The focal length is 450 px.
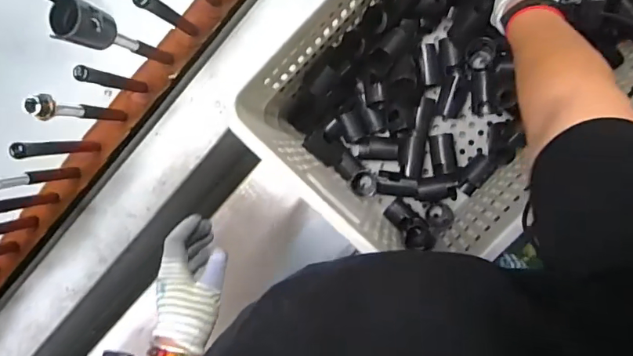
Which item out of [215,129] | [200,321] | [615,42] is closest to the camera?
[200,321]

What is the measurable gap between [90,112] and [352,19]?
1.247ft

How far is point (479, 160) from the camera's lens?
2.427 feet

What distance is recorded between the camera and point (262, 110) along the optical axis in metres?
0.64

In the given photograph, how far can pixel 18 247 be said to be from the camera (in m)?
0.70

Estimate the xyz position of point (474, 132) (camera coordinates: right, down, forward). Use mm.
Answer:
(266, -76, 764)

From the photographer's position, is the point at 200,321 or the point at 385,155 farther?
the point at 385,155

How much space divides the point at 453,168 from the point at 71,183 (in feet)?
1.94

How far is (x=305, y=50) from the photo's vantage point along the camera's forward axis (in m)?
0.60

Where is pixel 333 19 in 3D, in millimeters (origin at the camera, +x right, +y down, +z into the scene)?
(22, -207, 591)

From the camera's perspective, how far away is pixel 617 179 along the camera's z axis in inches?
12.67

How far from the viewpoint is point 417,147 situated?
0.75 metres

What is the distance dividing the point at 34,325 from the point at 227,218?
1.146 ft

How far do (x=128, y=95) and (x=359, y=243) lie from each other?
0.39 meters

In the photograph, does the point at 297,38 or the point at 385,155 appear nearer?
the point at 297,38

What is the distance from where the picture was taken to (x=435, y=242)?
0.69m

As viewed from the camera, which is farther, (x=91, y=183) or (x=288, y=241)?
(x=288, y=241)

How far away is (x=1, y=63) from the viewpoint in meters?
0.69

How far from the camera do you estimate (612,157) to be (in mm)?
327

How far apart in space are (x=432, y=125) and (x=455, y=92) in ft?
0.22

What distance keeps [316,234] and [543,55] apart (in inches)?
19.60

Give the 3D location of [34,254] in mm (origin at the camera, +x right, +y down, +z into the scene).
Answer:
(-432, 117, 692)

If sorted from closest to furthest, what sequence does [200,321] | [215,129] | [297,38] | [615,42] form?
1. [200,321]
2. [297,38]
3. [215,129]
4. [615,42]
